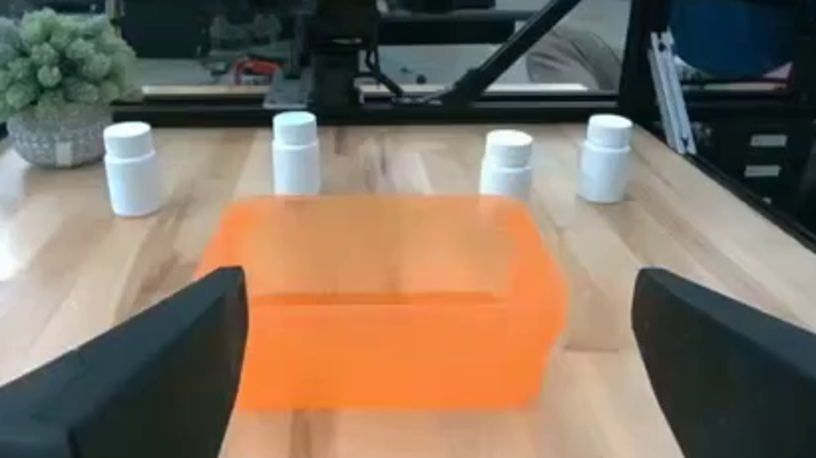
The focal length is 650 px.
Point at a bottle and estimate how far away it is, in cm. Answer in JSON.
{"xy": [134, 184], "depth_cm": 54.8}
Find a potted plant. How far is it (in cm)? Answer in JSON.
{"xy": [46, 86], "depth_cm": 60.7}
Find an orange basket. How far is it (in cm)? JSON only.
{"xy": [408, 287], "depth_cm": 44.8}
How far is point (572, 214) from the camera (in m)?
0.563
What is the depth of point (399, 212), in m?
0.430
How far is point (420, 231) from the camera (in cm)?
43.5
